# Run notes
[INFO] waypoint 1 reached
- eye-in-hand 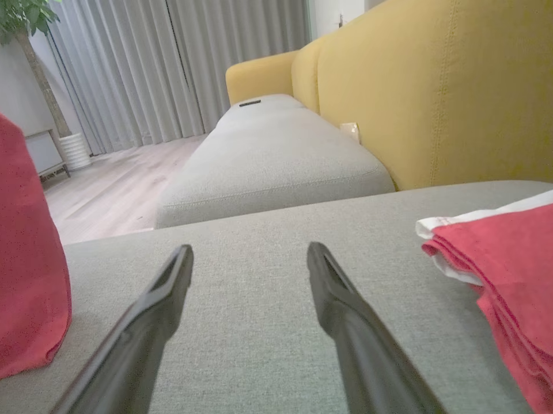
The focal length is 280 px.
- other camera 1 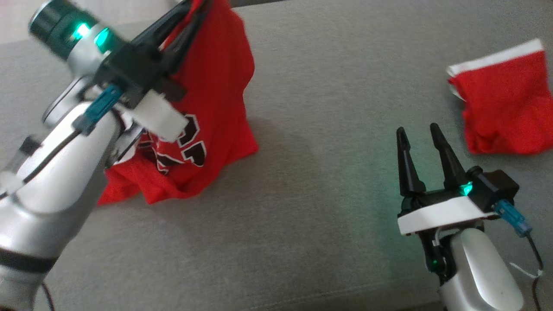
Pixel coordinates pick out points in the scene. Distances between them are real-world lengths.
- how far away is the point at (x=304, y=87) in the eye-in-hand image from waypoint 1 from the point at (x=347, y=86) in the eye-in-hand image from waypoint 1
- Looks like 0.88 metres.
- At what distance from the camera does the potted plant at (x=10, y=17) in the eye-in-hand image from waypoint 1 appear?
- Close to 2.36 metres.
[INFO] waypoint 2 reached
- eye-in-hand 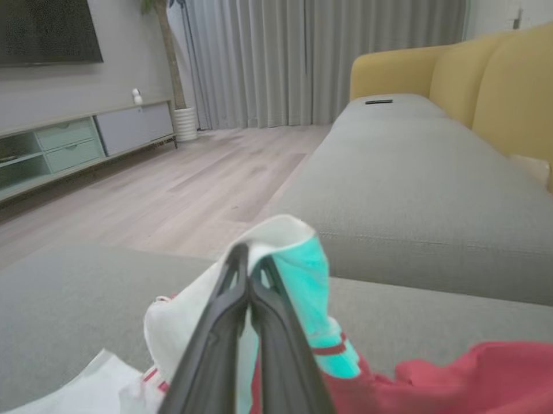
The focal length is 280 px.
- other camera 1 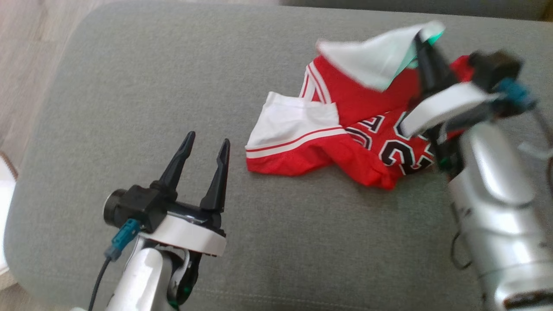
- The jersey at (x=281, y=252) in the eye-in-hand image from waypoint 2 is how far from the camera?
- 0.09 metres or so.
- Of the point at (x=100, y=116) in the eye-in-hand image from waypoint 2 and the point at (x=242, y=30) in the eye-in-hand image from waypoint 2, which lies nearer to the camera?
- Looks like the point at (x=100, y=116) in the eye-in-hand image from waypoint 2.
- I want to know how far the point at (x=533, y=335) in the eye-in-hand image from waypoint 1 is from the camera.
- I'd say 0.15 metres.
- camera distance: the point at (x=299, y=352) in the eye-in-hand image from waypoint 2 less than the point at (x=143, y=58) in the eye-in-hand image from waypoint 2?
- yes
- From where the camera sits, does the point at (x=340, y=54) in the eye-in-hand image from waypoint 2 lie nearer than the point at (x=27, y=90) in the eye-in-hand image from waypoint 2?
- no
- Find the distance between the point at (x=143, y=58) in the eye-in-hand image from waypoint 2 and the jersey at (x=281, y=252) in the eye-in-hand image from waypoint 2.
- Somewhere around 3.49 metres.
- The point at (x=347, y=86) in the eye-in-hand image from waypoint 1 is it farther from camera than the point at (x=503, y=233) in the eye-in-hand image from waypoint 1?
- yes
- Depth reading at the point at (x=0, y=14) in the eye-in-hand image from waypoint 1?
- It's about 2.27 metres away.
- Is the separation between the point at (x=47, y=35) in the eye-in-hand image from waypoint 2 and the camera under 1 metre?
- no
